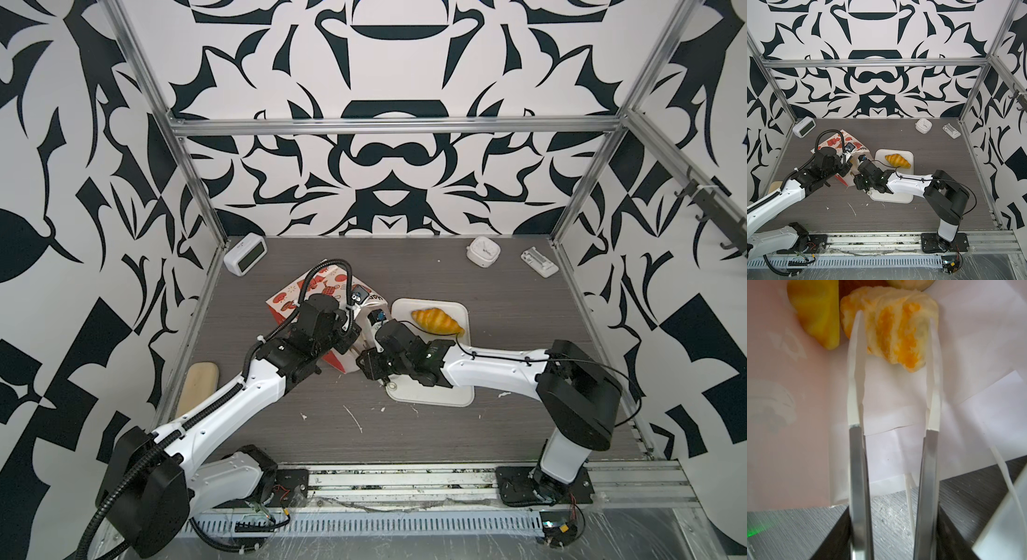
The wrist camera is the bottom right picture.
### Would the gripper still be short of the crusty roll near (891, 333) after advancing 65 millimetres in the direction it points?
Yes.

